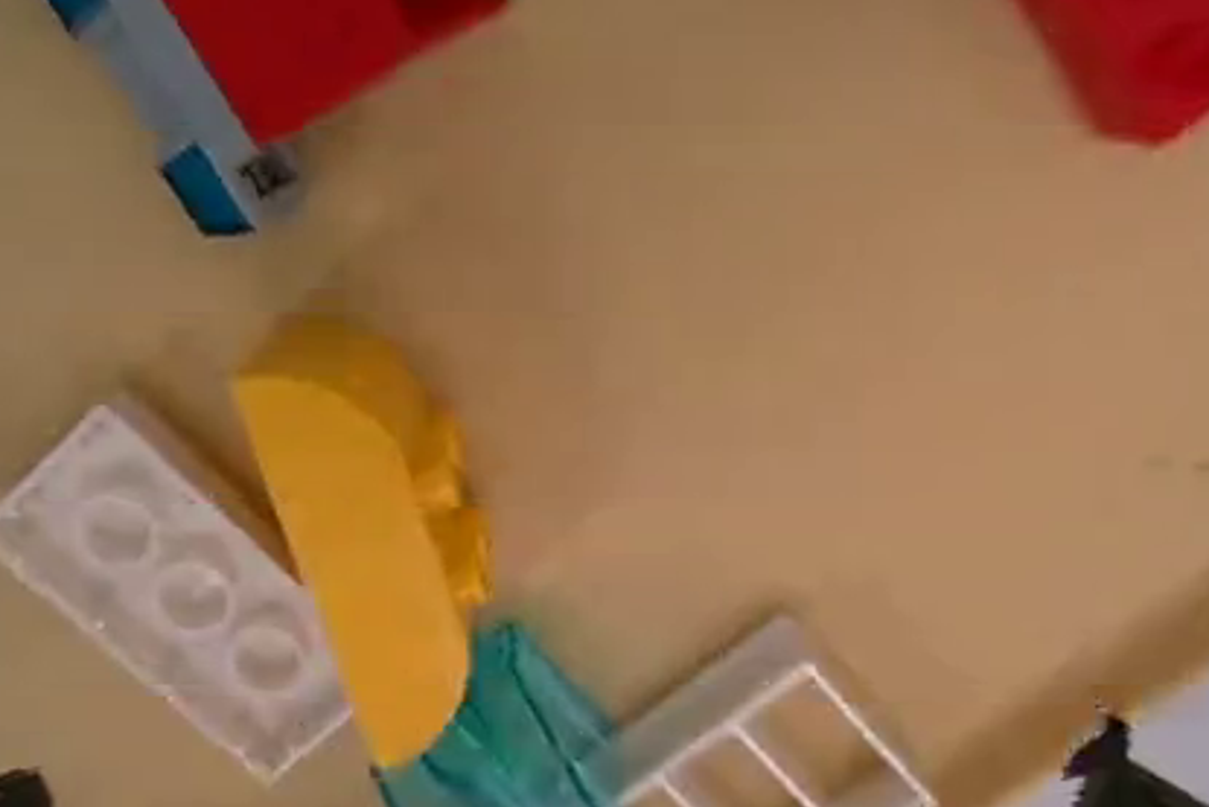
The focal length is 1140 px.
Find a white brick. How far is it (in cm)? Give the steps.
Pixel: (176, 587)
Endpoints: (47, 459), (327, 739)
Size in the image = √((327 − 47)² + (739 − 459)²) = 396 px
Actual size ≈ 6.4 cm
Depth = focal length × actual size ÷ size in the image = 1140 × 6.4 ÷ 396 = 18.4 cm
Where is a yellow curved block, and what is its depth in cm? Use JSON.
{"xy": [356, 552], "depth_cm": 16.2}
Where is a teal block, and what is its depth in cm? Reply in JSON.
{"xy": [508, 790], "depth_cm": 18.7}
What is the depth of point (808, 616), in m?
0.202
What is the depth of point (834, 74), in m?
0.173
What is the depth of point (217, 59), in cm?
15.0
